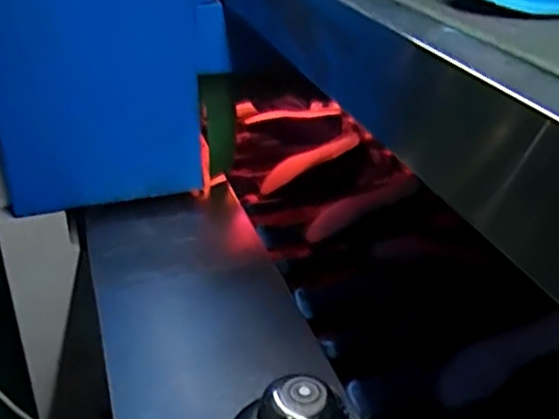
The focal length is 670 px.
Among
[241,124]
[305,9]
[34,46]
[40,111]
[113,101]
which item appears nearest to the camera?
[305,9]

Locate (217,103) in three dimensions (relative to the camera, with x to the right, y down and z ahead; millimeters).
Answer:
(-91, -157, 995)

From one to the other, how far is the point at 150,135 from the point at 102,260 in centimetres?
31.2

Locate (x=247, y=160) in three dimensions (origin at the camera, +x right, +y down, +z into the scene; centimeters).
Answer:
(-6.0, -9.3, 125.8)

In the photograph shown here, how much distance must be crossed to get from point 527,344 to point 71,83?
71.3 centimetres

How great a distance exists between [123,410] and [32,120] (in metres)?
0.479

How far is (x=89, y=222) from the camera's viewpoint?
94.7cm

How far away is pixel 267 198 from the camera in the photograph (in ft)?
3.646

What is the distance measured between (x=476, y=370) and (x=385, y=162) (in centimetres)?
48.4

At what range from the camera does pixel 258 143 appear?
127.5 cm

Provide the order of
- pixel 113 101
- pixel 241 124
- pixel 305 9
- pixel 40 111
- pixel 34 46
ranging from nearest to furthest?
pixel 305 9, pixel 34 46, pixel 40 111, pixel 113 101, pixel 241 124

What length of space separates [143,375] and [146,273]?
165 mm

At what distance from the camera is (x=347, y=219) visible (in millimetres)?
1019

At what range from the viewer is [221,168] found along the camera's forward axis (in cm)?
106.9

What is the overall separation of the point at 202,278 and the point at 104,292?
121 millimetres

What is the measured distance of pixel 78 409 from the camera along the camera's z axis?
104.9 centimetres

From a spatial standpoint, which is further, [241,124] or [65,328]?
[241,124]

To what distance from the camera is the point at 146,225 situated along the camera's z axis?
3.106 ft

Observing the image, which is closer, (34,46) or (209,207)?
(34,46)

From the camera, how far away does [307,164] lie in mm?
1142

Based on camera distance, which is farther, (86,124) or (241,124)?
(241,124)

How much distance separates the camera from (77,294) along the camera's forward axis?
3.282ft

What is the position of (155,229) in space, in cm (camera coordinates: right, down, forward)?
(-17.1, 2.7, 94.2)
